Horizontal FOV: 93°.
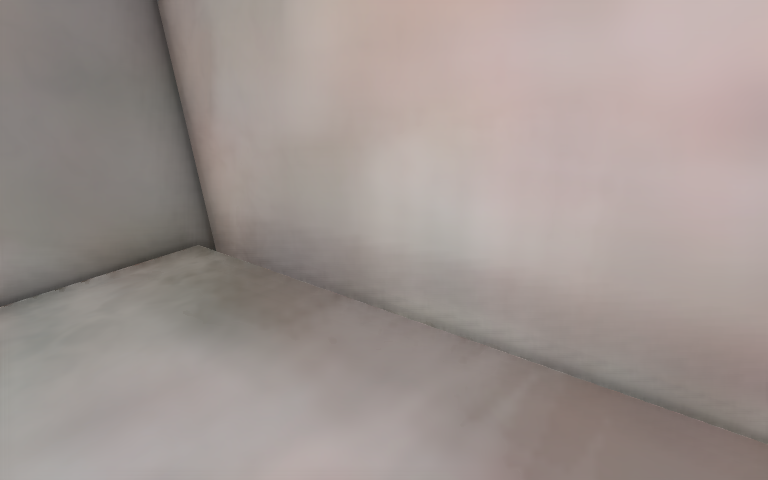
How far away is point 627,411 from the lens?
0.139 metres

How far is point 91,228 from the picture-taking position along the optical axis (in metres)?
0.308

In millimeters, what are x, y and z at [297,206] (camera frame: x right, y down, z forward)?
(-66, -26, 282)

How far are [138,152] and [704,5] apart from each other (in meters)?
0.383

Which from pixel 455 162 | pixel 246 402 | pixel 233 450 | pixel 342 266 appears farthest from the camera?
pixel 342 266

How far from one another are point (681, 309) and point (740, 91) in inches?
3.15

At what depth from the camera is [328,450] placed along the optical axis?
0.434ft

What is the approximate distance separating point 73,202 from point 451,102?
31.0cm

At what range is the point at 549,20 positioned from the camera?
0.470 ft

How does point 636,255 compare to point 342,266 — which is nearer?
point 636,255

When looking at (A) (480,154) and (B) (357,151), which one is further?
(B) (357,151)

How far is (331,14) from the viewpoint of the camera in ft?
0.681

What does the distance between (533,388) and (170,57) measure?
38.9 centimetres

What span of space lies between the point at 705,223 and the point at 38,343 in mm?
335

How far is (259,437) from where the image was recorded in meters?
0.140

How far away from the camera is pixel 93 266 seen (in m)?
0.314

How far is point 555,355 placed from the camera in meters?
0.184

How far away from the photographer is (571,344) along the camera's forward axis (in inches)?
6.98

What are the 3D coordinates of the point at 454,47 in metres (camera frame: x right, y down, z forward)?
(0.033, -0.089, 0.170)

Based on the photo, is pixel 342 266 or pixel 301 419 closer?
pixel 301 419

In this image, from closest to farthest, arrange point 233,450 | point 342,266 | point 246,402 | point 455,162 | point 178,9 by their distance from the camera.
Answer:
point 233,450, point 246,402, point 455,162, point 342,266, point 178,9

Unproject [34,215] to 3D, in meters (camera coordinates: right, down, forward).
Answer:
(-0.267, -0.019, 0.280)

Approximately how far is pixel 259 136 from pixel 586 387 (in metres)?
0.266
